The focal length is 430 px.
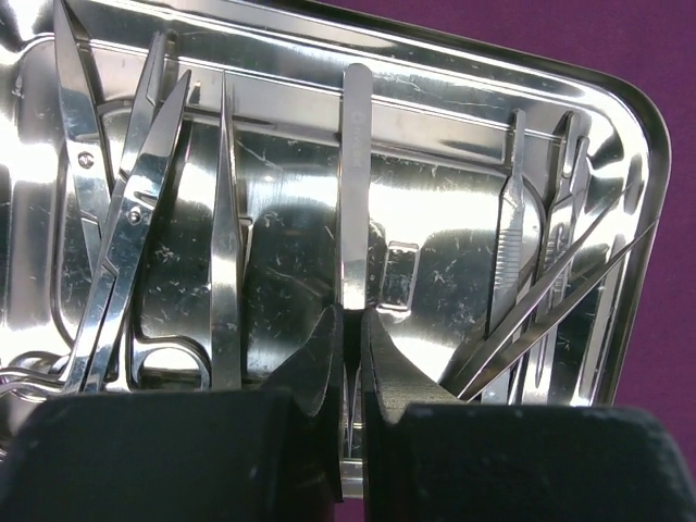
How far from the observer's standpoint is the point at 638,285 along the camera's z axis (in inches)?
6.56

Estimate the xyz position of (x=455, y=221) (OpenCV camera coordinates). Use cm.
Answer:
(3.6, -1.7, 15.5)

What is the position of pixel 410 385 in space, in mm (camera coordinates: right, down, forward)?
(10, 22, 81)

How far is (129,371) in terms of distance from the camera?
5.53 inches

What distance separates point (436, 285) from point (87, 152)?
0.402ft

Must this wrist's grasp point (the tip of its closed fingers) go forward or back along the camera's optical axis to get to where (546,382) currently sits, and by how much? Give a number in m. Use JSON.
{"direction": "forward", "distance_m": 0.020}

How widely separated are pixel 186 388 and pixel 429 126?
0.404 ft

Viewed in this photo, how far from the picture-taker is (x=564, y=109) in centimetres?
15.5

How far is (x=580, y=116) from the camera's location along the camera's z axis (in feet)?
0.513

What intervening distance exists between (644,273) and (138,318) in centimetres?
18.7

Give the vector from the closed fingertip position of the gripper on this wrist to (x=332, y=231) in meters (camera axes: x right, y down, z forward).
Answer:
(-0.007, -0.031, -0.002)

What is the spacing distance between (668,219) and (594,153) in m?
0.045

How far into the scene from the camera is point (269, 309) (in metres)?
0.148

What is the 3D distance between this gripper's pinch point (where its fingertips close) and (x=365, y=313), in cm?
1.6

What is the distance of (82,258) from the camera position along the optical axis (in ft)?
0.444

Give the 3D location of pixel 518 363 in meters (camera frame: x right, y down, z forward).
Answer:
(0.063, 0.037, 0.166)

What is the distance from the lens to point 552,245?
162 millimetres

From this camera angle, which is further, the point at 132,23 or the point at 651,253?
the point at 651,253

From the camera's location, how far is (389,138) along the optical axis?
0.147 m

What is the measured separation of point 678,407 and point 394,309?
0.454 ft

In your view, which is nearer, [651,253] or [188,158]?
[188,158]

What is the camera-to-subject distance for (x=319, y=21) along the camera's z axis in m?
0.136

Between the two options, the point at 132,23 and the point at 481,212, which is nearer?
the point at 132,23

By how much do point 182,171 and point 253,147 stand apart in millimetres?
24

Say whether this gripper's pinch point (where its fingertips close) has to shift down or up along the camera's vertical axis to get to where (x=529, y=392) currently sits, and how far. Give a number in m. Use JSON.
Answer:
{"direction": "down", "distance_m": 0.031}
